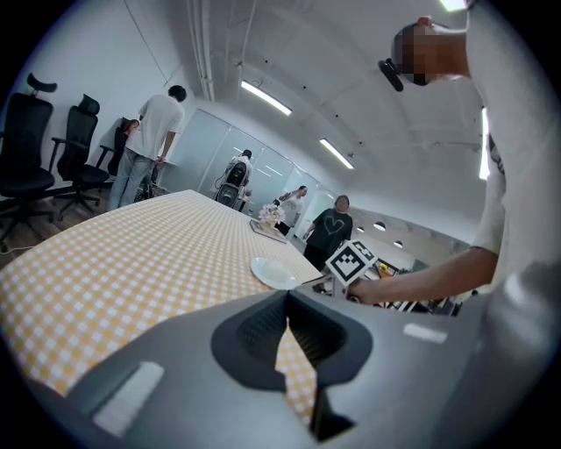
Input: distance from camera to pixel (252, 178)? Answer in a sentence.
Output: From the lens, pixel (252, 178) is about 11.6 feet away.
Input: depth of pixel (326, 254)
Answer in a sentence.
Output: From the viewpoint of this photo, pixel (326, 254) is 6.3 feet away.
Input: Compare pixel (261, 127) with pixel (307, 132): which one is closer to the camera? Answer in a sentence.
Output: Between pixel (261, 127) and pixel (307, 132), the one closer to the camera is pixel (261, 127).
